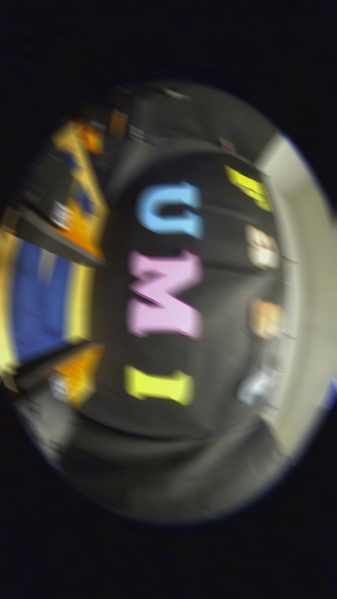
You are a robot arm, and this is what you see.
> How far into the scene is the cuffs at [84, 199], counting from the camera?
about 20.7 inches
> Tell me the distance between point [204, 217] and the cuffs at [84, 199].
about 27.1 inches
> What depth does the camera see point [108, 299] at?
about 25.0 inches
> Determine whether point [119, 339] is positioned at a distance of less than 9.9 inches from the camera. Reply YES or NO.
NO
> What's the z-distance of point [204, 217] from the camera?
about 23.8 inches
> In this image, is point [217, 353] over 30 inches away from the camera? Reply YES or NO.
NO
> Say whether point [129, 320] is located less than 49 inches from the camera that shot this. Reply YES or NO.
YES
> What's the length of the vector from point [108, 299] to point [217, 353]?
about 23.3 inches
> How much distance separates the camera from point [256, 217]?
about 23.0 inches
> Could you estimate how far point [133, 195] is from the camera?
about 25.2 inches
